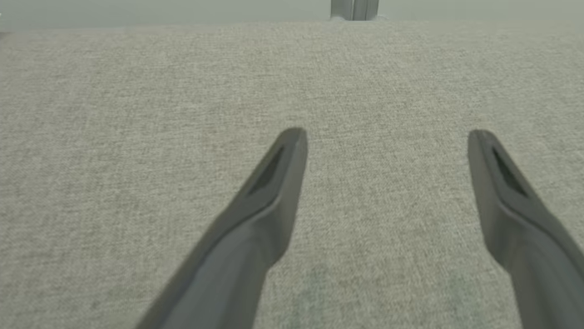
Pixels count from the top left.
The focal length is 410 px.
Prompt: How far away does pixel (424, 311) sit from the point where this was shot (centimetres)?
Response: Approx. 12.8 cm

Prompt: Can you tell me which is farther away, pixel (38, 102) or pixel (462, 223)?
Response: Pixel (38, 102)

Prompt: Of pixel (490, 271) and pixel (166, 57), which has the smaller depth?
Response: Pixel (490, 271)

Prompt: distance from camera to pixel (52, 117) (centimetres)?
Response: Approx. 20.7 cm

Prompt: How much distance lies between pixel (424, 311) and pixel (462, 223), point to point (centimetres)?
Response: Approx. 4.0 cm

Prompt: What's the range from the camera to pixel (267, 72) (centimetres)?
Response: Approx. 23.7 cm

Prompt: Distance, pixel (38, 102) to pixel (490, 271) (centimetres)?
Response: Approx. 21.7 cm

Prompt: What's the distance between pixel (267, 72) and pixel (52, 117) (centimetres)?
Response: Approx. 10.4 cm

